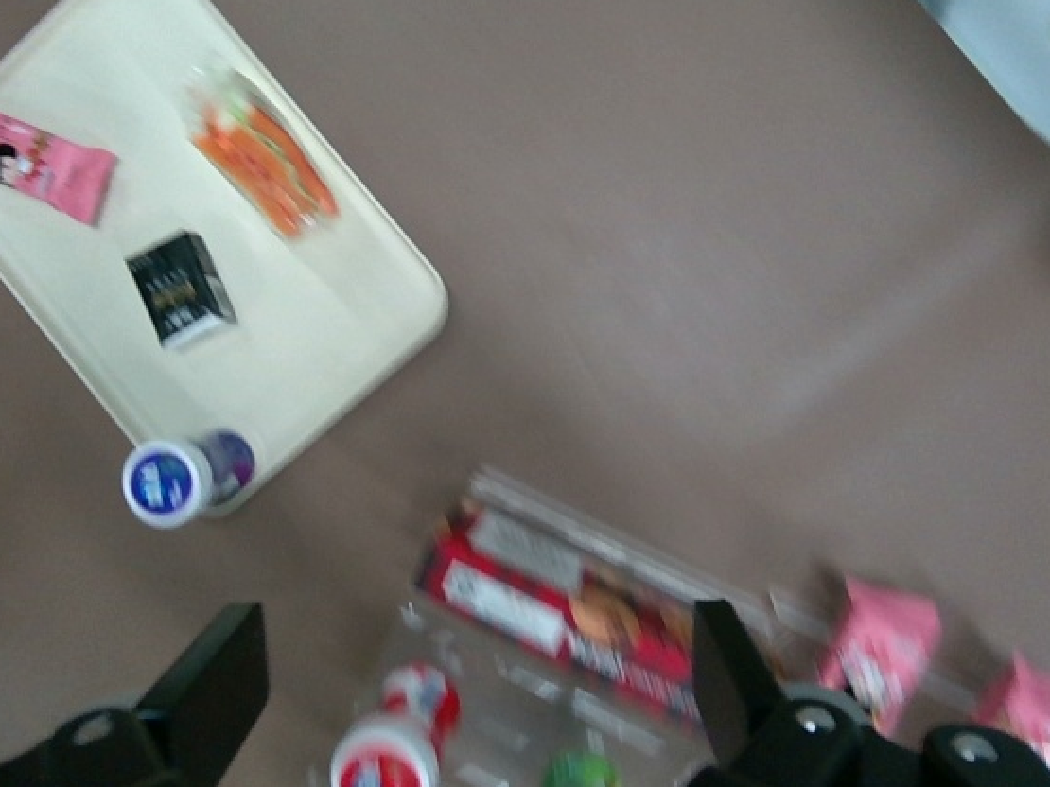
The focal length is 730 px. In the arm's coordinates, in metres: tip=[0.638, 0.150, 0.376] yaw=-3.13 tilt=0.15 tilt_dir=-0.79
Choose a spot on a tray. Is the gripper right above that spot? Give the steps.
Tray: at (307, 320)
Spot straight below the gripper: (579, 421)
Gap right in the image ≈ -0.204 m
Gap up in the image ≈ 0.079 m
Image right, in the arm's axes = (cos(yaw), sin(yaw)) = (cos(-3.13), sin(-3.13)) = (-1.000, -0.012)
Image up, in the arm's axes = (-sin(yaw), cos(yaw)) = (0.012, -1.000)
Move = gap right × image right + gap up × image up = -0.204 × (-1.000, -0.012) + 0.079 × (0.012, -1.000) = (0.205, -0.077) m
Goal = tip + move = (0.638, 0.150) + (0.205, -0.077) = (0.843, 0.073) m
Distance to move = √(0.205² + (-0.077)²) = 0.219 m
Lined up (within 0.02 m)? 0.219 ≥ 0.02, so no
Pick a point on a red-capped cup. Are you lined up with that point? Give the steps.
Red-capped cup: at (383, 778)
Spot straight below the gripper: (579, 421)
Gap right in the image ≈ -0.098 m
Gap up in the image ≈ -0.169 m
Image right, in the arm's axes = (cos(yaw), sin(yaw)) = (cos(-3.13), sin(-3.13)) = (-1.000, -0.012)
Image up, in the arm's axes = (-sin(yaw), cos(yaw)) = (0.012, -1.000)
Move = gap right × image right + gap up × image up = -0.098 × (-1.000, -0.012) + (-0.169) × (0.012, -1.000) = (0.096, 0.170) m
Goal = tip + move = (0.638, 0.150) + (0.096, 0.170) = (0.734, 0.320) m
Distance to move = √(0.096² + 0.170²) = 0.195 m
Lined up (within 0.02 m)? 0.195 ≥ 0.02, so no
